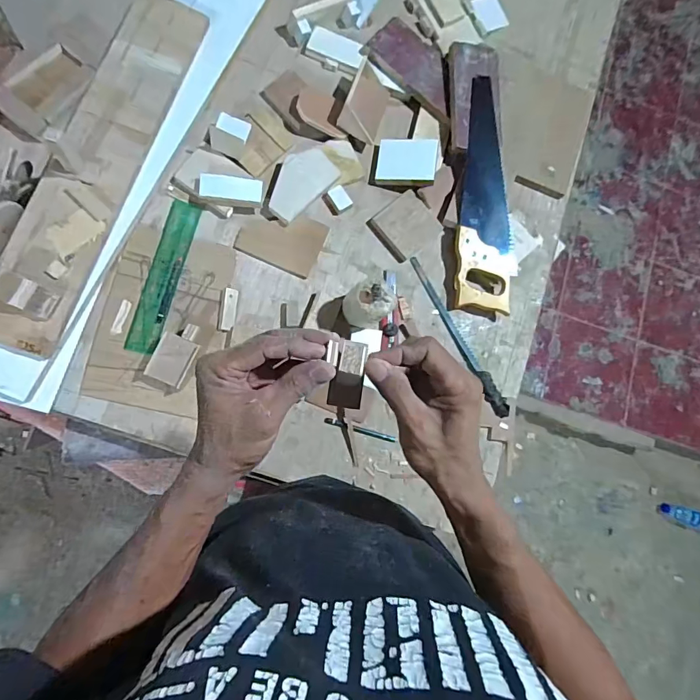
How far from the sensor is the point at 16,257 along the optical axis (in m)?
0.608

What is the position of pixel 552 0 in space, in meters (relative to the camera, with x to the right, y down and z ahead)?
(0.406, -0.700, 0.865)

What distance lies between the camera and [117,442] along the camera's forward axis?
70.5cm

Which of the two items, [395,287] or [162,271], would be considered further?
[395,287]

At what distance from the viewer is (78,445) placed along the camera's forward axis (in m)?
0.689

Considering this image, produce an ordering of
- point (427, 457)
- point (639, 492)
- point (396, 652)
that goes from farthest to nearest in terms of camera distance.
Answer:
point (639, 492) → point (427, 457) → point (396, 652)

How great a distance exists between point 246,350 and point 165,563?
6.69 inches

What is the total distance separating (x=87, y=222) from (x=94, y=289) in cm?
9.7

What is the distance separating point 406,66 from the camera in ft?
2.497

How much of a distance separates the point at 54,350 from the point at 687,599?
199.6cm

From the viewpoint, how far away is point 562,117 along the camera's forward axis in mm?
805

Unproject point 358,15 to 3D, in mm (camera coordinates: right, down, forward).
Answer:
(15, -597, 771)

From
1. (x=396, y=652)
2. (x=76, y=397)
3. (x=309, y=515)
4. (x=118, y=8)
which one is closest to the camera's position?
(x=396, y=652)

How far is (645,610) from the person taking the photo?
1.454 meters

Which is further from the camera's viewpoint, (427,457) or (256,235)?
(256,235)

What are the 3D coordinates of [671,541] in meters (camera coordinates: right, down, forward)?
(1.097, 0.653, 1.476)

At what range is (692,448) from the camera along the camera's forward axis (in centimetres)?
144.8

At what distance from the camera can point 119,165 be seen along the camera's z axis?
2.131ft

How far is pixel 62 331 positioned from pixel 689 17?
2.289m

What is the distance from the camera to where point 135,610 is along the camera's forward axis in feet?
1.027

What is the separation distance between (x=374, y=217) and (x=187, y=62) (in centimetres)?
38.7

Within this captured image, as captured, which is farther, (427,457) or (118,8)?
(118,8)

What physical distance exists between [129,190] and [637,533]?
1766 mm
